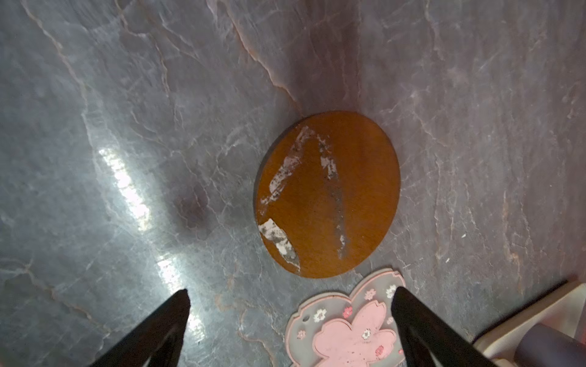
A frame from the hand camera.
Up or down, going by the wrist camera, to point the end effector at the wooden disc at (327,194)? Reply in plain English. Answer: From the wrist cam's viewpoint, getting the tool on the wooden disc at (327,194) means going up.
is the wooden disc at (327,194) on the gripper's right side
Answer yes or no. Answer: yes
remaining TCP advance to the wooden disc at (327,194)? Reply in plain English. Answer: The along-axis distance from the fingertips to the wooden disc at (327,194) works out to 56 mm.
